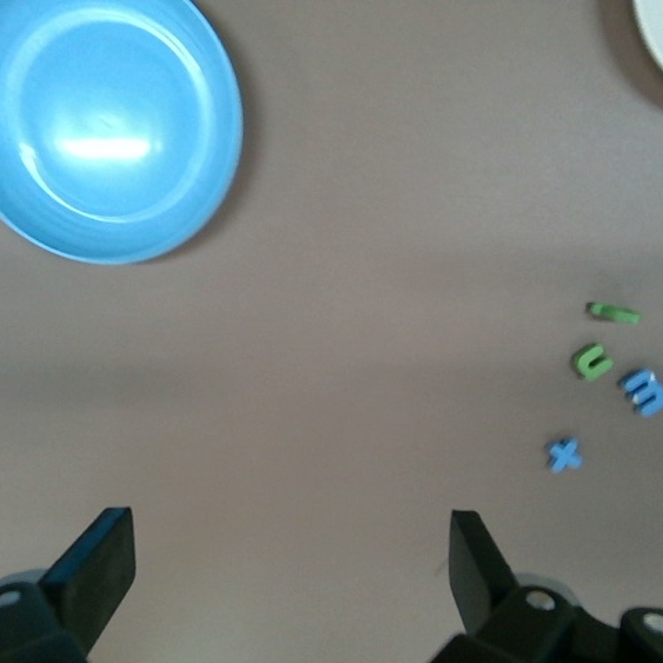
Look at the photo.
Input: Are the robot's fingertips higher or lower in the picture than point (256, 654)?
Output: higher
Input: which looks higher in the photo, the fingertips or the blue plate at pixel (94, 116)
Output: the blue plate at pixel (94, 116)
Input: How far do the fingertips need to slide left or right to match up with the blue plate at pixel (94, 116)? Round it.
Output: left by 16cm
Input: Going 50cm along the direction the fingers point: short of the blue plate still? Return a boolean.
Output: false
